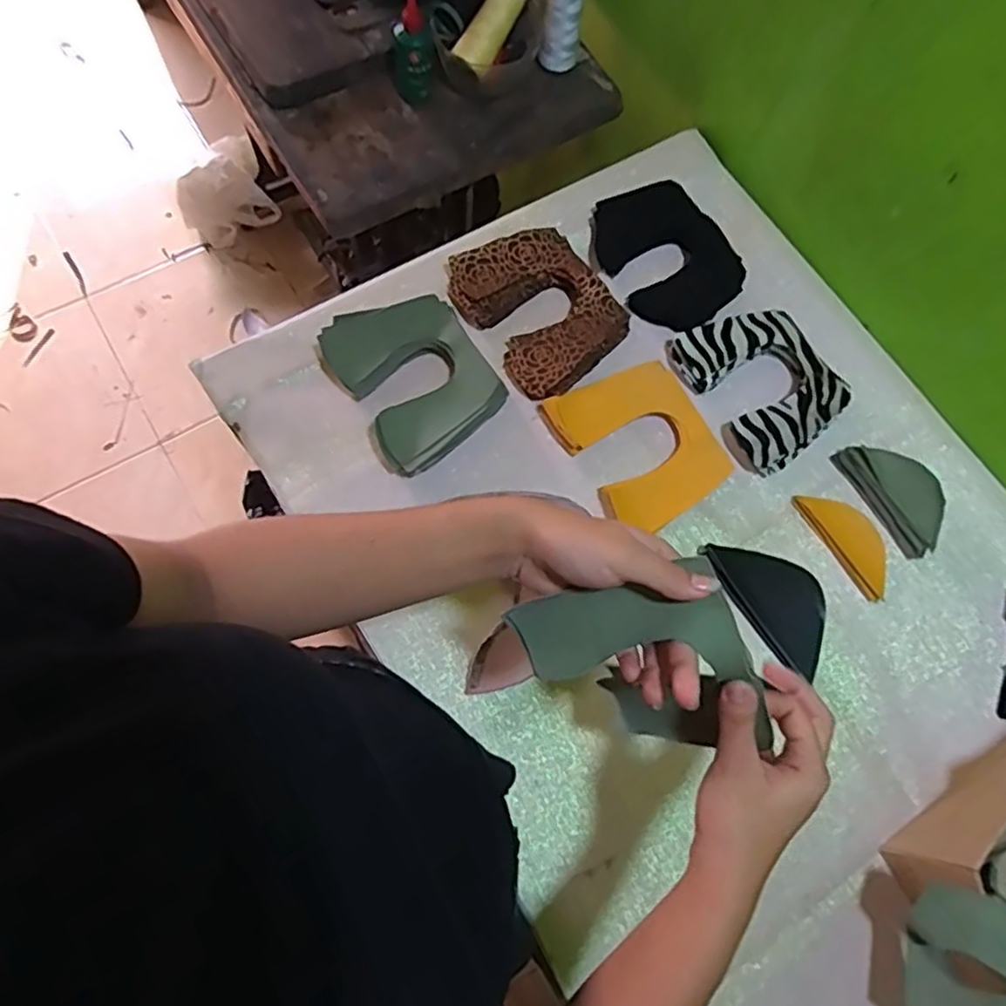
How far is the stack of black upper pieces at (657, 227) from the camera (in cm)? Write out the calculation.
Edge pixels: (616, 195), (709, 320)
Physical size ~ 16.1 cm
Size in the image = sqrt((709 - 616)**2 + (320 - 195)**2) = 156 px
Focal length ~ 680 px
Depth = focal length * physical size / size in the image = 680 * 16.1 / 156 = 70.2 cm
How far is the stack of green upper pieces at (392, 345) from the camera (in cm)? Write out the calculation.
Edge pixels: (335, 316), (433, 464)
Physical size ~ 16.6 cm
Size in the image = sqrt((433 - 335)**2 + (464 - 316)**2) = 178 px
Depth = focal length * physical size / size in the image = 680 * 16.6 / 178 = 63.4 cm
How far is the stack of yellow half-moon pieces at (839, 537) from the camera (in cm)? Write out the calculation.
Edge pixels: (802, 496), (882, 599)
Physical size ~ 12.1 cm
Size in the image = sqrt((882 - 802)**2 + (599 - 496)**2) = 130 px
Depth = focal length * physical size / size in the image = 680 * 12.1 / 130 = 63.3 cm
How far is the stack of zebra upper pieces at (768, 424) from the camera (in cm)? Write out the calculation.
Edge pixels: (690, 329), (797, 457)
Physical size ~ 16.2 cm
Size in the image = sqrt((797 - 690)**2 + (457 - 329)**2) = 167 px
Depth = focal length * physical size / size in the image = 680 * 16.2 / 167 = 66.0 cm
